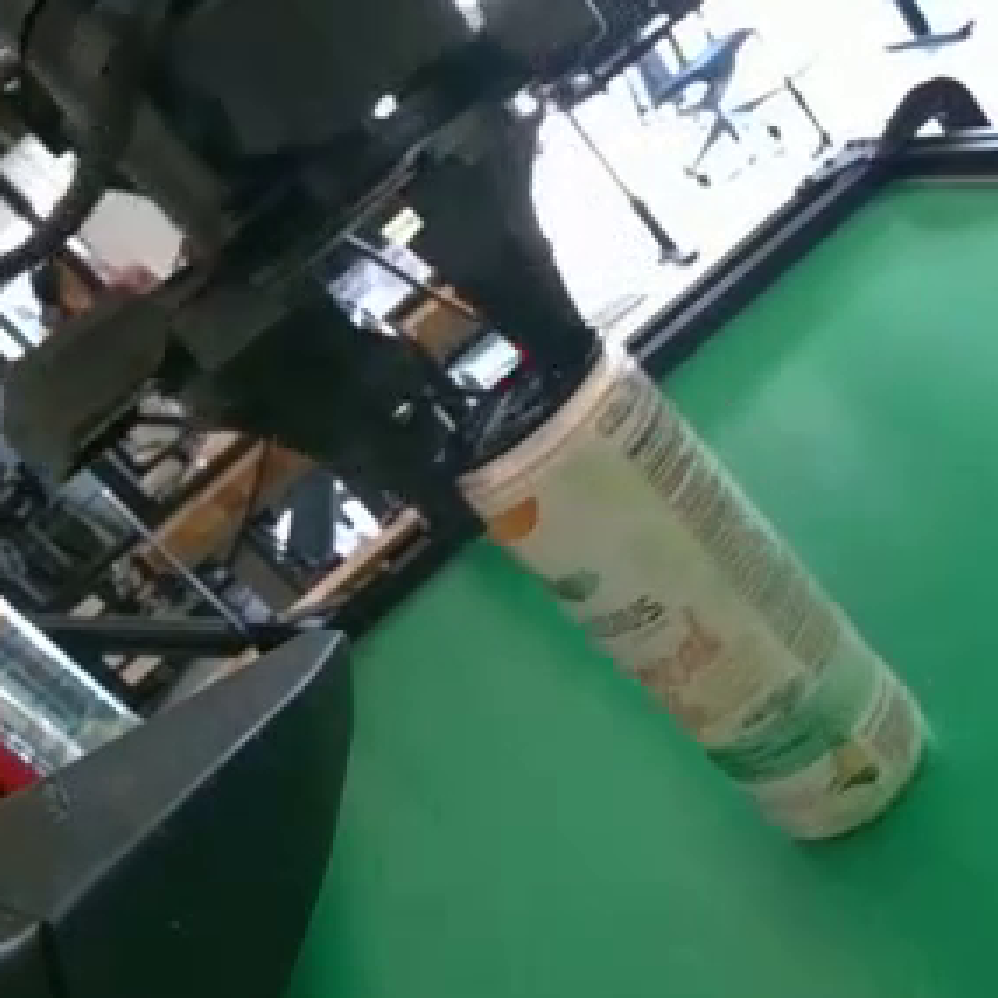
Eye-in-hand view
> Quick one: is the canned beverage under 0.027 m wide?
no
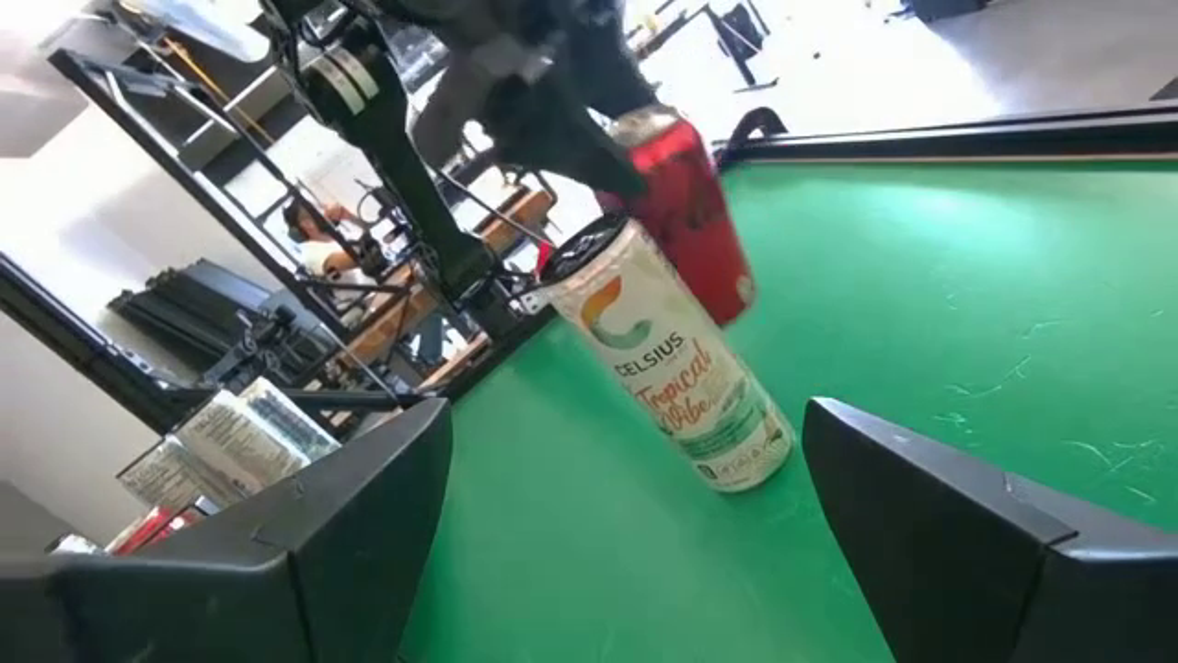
> Quick one: is the white can at x=672, y=383 under 0.1 m wide?
yes
